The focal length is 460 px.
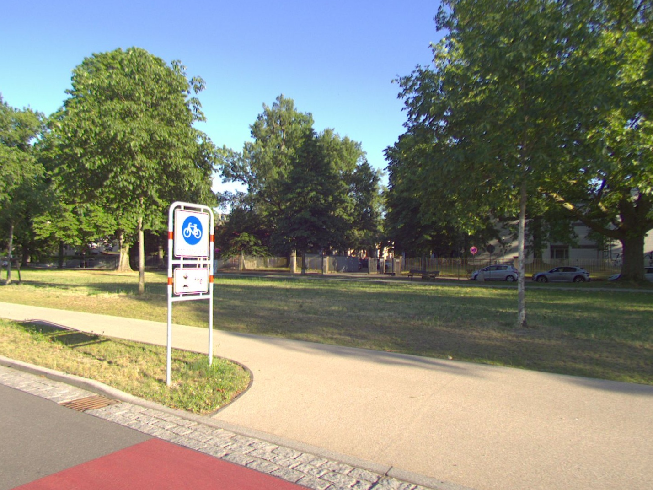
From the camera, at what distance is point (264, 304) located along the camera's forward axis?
15.1 metres

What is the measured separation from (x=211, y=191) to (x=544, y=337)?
10146mm

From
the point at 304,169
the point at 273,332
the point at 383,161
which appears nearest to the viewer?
the point at 273,332

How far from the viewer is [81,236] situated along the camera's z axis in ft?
122

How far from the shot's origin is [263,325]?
33.4 ft

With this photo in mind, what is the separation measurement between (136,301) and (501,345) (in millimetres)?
12459

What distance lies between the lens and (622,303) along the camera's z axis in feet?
58.8

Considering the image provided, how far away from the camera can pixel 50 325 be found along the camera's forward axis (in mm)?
10588

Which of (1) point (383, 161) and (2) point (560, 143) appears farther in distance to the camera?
(1) point (383, 161)

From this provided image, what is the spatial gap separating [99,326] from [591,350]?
10.1 meters

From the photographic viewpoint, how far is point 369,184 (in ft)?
194

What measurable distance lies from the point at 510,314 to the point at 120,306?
11263 mm

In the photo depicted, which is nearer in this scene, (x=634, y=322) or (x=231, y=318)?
(x=231, y=318)

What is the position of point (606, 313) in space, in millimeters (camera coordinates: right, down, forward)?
(7954, 1919, 13954)

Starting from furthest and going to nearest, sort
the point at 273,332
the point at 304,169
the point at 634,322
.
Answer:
the point at 304,169 > the point at 634,322 > the point at 273,332

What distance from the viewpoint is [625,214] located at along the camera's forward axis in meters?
26.3

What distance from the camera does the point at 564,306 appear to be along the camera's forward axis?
15851mm

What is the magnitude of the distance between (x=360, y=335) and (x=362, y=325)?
4.55 ft

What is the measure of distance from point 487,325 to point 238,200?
53.1 m

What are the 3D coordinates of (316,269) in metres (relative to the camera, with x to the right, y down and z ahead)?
(-1.44, 3.35, 63.26)

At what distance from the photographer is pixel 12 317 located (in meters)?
12.1

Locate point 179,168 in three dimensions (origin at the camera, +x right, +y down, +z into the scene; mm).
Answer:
(-4137, -2087, 12477)

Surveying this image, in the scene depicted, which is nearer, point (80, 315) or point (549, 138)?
point (549, 138)
